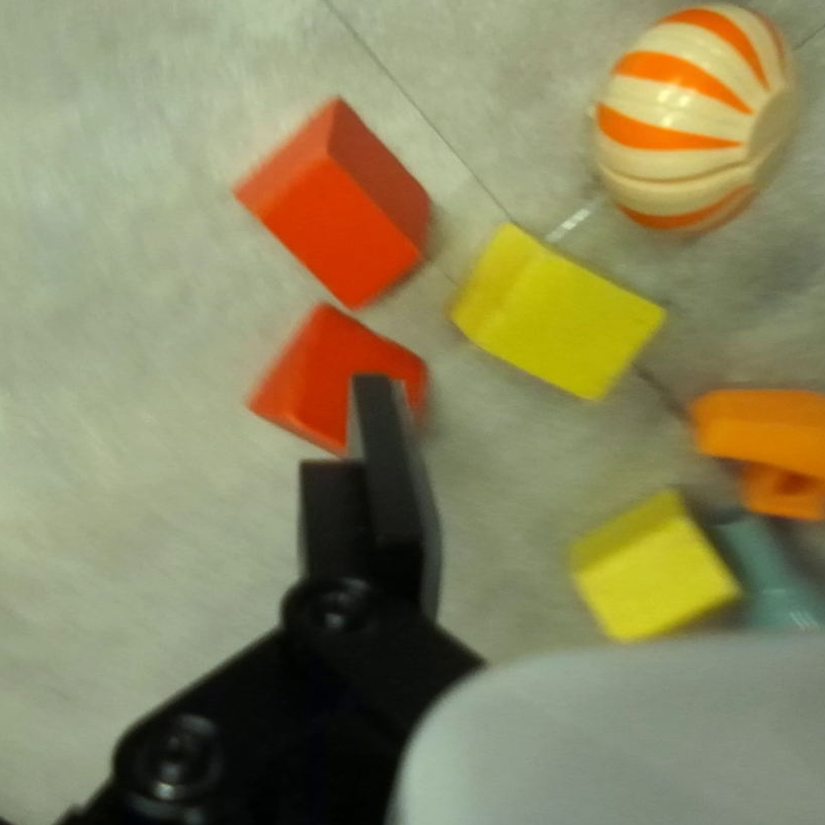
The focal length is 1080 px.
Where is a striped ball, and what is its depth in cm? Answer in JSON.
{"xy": [695, 117], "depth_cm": 25.0}
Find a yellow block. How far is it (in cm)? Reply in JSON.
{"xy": [555, 314], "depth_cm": 28.9}
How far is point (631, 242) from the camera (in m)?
0.316
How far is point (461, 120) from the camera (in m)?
0.298
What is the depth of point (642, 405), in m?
0.344
